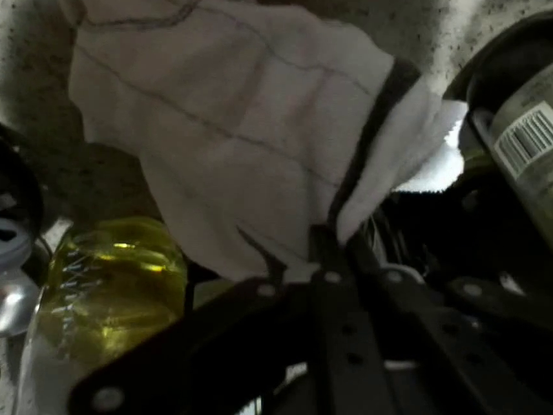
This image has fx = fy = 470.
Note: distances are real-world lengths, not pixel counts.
### Please compute the straight-line distance between pixel (117, 340) and pixel (243, 97). Tell me briefly.
Around 15.4 cm, point to point.

### Please compute the straight-line distance between pixel (435, 306) and pixel (28, 245). Tell me briefly.
Around 20.6 cm, point to point.

### Please compute the straight-line distance between pixel (47, 159) and pixel (292, 304). Tell me briefly.
Around 20.9 cm, point to point.

### Of pixel (28, 245) and pixel (292, 304), which one is farther from the camera? Tell me briefly.
Farther: pixel (28, 245)

### What's the depth to pixel (47, 159)? Answer in a sentence.
Pixel (47, 159) sits about 27.1 cm away.

### what is distance of pixel (243, 97) to the camera
Answer in a sentence.
Its depth is about 17.1 cm.

### Please report the distance between the lens and pixel (17, 212). Tell me briefly.
22.5 cm or so.

